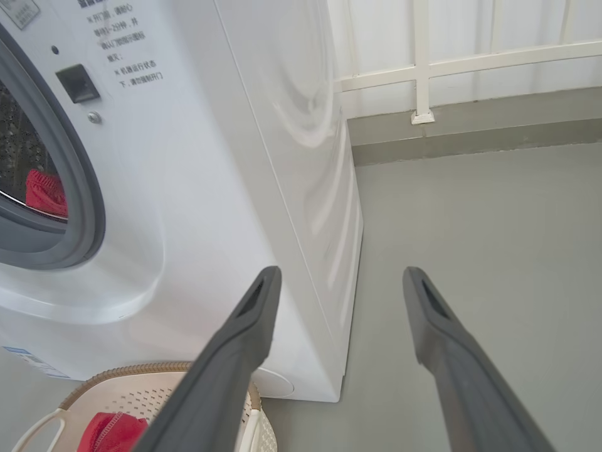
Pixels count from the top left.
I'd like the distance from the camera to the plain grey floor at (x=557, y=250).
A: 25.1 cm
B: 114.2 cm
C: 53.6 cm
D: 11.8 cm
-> C: 53.6 cm
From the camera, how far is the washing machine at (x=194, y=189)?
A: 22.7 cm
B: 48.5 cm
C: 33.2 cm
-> A: 22.7 cm
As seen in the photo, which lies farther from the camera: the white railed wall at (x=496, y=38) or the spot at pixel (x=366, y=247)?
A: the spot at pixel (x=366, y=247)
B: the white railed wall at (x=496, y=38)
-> B: the white railed wall at (x=496, y=38)
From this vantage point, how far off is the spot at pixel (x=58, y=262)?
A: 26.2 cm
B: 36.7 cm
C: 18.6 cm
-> B: 36.7 cm
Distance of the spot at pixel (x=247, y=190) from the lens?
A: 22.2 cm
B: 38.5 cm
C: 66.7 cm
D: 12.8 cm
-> A: 22.2 cm
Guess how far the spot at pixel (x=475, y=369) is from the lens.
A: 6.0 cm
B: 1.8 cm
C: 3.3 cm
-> A: 6.0 cm
